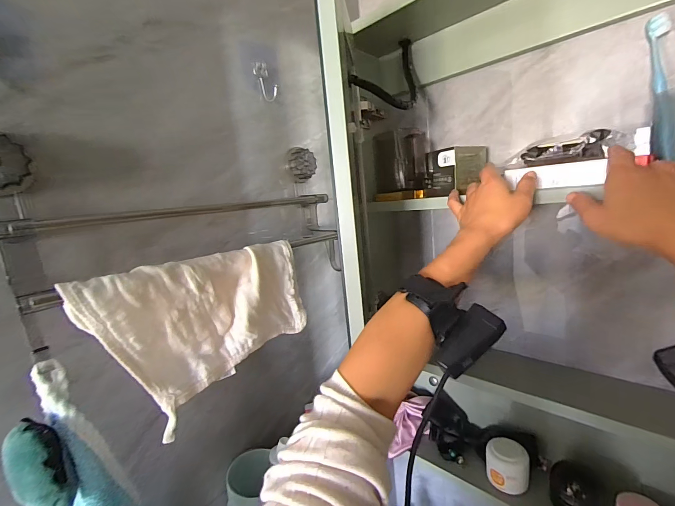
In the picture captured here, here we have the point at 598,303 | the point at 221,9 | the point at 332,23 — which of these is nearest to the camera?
the point at 332,23

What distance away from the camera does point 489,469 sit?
0.499m

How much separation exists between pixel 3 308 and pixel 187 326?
0.189m

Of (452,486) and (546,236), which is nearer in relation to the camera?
(546,236)

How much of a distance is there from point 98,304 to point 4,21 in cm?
26.5

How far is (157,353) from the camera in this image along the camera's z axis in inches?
11.44

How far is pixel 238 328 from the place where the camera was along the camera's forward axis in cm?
34.2

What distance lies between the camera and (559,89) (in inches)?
17.12

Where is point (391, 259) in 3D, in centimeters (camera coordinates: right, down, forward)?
(10.7, 1.3, 63.9)

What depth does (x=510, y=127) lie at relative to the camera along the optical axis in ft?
1.585

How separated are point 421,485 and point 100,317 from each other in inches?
30.36

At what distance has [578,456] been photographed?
1.610 ft

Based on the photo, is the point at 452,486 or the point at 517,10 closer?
the point at 517,10

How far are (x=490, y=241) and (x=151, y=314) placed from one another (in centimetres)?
34.0

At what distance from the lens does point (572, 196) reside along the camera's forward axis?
1.148 ft

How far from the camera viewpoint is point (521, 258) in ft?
1.677

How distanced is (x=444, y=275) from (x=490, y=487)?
41.6cm

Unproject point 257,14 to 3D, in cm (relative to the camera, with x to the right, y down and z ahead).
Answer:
(-11.2, -33.4, 45.0)

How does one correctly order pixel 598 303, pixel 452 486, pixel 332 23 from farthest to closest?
1. pixel 452 486
2. pixel 598 303
3. pixel 332 23

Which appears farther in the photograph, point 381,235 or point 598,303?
point 381,235

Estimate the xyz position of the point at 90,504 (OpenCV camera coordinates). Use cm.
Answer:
(-20.3, 20.6, 26.3)

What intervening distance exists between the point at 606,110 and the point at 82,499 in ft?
2.234

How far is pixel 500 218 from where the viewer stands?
13.78 inches
